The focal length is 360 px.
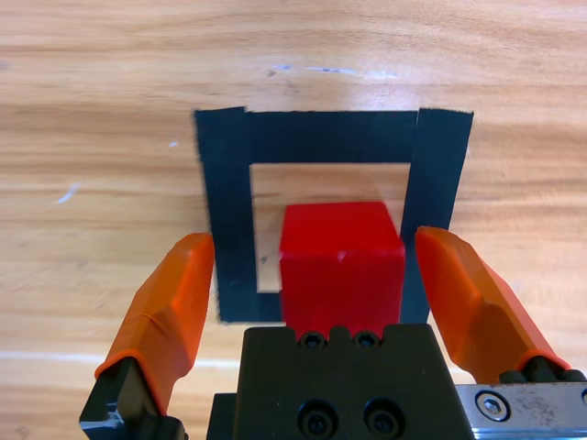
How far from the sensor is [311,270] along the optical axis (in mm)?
113

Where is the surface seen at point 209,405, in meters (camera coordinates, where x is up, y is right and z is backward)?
(-0.107, -0.049, -0.210)

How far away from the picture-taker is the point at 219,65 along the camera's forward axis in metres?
0.126

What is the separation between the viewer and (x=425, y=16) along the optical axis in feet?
0.383

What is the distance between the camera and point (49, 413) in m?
0.221

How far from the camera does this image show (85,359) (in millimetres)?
197

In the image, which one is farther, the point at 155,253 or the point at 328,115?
the point at 155,253

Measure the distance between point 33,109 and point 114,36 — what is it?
0.045m

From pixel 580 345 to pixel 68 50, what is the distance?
0.846ft

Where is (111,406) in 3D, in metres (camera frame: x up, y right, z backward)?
(-0.037, -0.036, -0.072)

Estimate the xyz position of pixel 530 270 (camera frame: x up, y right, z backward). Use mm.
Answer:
(-21, 106, -159)

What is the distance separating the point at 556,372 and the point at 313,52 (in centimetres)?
11.4

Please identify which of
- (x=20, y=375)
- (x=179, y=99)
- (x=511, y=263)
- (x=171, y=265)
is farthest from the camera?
(x=20, y=375)

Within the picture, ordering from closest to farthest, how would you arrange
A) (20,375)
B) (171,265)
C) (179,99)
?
(171,265), (179,99), (20,375)

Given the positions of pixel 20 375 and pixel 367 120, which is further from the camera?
pixel 20 375

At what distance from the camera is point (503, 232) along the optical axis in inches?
5.93

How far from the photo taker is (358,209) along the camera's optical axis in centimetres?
14.1

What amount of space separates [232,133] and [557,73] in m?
0.116

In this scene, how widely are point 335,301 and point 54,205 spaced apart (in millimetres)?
127

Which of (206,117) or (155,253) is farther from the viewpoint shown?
(155,253)

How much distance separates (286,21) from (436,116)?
62 millimetres

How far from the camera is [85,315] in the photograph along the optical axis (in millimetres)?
183

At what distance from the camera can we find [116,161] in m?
0.144
